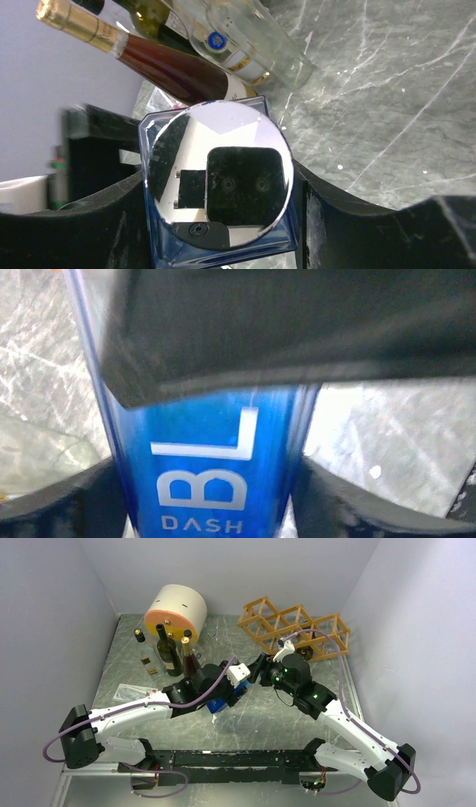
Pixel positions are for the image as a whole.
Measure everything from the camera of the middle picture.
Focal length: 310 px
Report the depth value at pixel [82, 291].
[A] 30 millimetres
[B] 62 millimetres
B

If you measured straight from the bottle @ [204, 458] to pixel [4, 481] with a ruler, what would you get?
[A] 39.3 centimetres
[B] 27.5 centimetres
A

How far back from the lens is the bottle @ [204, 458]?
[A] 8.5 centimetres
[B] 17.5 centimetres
A

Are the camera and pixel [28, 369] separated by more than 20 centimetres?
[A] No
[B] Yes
B

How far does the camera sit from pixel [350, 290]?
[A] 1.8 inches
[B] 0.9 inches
A

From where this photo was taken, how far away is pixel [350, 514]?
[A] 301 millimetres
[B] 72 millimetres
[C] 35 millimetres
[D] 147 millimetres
B

